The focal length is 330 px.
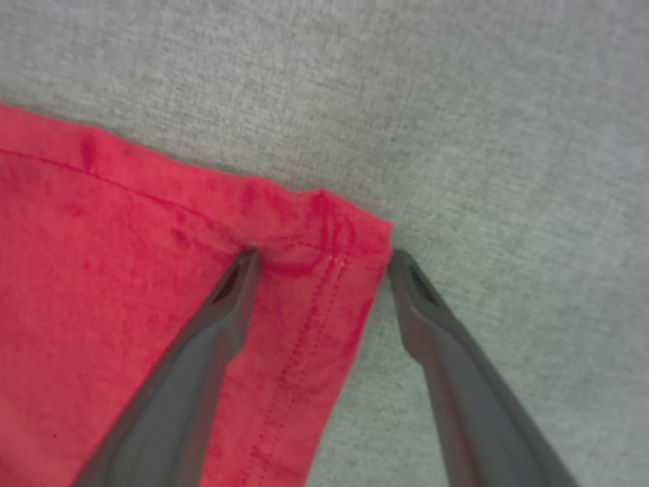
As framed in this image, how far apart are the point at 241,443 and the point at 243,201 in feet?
0.264

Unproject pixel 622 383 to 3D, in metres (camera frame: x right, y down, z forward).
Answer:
(0.107, 0.050, 0.116)

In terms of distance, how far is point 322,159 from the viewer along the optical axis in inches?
3.44

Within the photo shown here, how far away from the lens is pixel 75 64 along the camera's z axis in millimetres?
78

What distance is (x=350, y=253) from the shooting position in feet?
0.300

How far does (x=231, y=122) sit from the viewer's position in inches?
3.29

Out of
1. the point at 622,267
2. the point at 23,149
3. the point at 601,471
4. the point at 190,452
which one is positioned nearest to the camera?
the point at 190,452

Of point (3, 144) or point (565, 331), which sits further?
point (565, 331)

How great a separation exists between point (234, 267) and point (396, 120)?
59mm

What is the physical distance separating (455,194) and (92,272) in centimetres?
10.4

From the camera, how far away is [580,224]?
0.097 meters

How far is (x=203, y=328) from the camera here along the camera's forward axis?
0.075 m

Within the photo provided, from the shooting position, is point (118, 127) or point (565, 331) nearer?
point (118, 127)

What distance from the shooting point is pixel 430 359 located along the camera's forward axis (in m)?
0.075

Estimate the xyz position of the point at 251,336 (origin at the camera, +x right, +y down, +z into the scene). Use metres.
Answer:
(-0.022, 0.028, 0.100)

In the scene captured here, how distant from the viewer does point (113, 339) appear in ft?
0.317

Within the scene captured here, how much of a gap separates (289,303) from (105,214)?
5.6cm

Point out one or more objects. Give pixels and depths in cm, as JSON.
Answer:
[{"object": "grey worktop", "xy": [563, 168], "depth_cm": 9.3}]
